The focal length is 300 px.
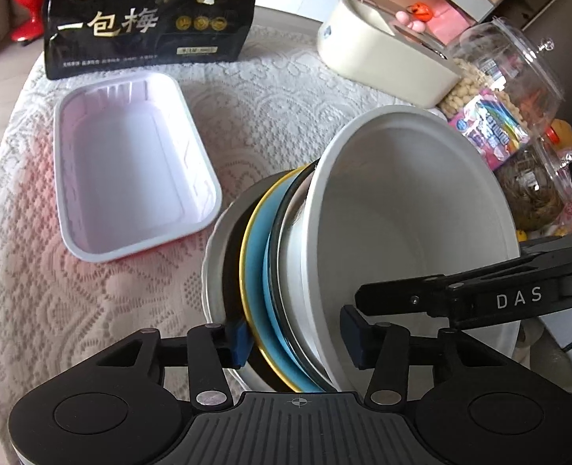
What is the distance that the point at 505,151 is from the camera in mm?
393

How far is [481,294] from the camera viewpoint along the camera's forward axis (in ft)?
0.325

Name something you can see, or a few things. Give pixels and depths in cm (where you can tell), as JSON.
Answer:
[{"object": "steel bowl", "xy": [218, 264]}, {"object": "lace-covered table", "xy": [99, 296]}, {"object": "blue plate", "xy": [256, 280]}, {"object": "black-rimmed dish", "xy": [284, 256]}, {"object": "white rectangular tray", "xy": [131, 165], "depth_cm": 22.7}, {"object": "white bowl", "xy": [408, 233], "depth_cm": 17.1}]

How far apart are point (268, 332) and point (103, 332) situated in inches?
5.28

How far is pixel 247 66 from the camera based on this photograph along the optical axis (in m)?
0.336

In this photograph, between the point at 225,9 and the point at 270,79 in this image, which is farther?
the point at 270,79

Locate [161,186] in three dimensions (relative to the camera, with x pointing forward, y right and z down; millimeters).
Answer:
(230, -104, -38)

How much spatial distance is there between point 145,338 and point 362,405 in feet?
0.226

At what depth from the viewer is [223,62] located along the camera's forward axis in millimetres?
325

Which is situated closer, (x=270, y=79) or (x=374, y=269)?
(x=374, y=269)

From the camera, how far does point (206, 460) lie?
4.0 centimetres

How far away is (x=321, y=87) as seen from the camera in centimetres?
37.3

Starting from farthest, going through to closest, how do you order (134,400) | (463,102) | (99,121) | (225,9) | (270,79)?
(463,102) > (270,79) > (225,9) > (99,121) > (134,400)

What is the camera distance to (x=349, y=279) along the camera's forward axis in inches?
6.29

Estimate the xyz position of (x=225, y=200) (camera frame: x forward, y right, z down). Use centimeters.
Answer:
(24.4, -5.0, -2.7)

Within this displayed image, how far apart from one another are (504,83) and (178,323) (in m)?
0.634

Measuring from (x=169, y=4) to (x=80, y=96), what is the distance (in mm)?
130

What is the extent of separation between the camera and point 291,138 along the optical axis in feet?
1.009
